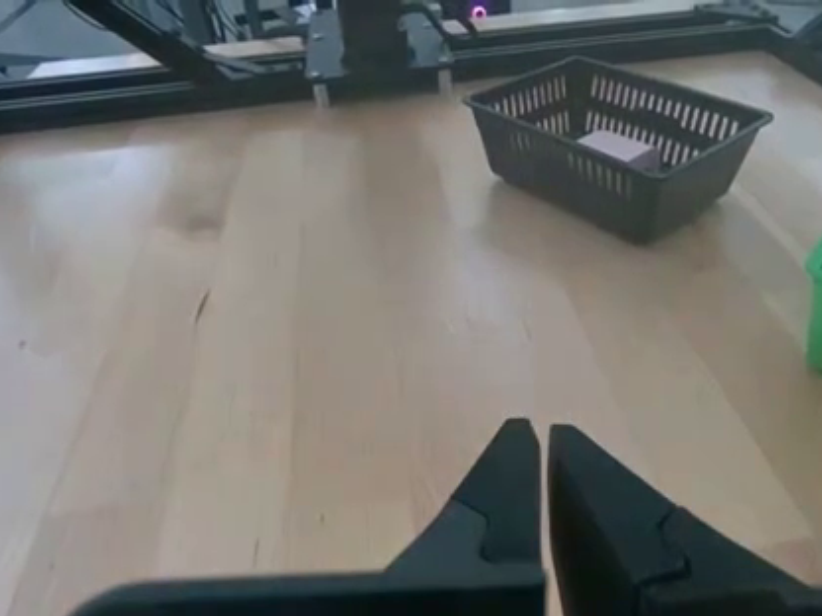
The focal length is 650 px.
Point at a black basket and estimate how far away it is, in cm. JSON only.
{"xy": [577, 97], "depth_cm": 45.9}
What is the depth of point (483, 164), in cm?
45.7
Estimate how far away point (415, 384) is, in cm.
29.7
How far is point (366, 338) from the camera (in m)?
0.321
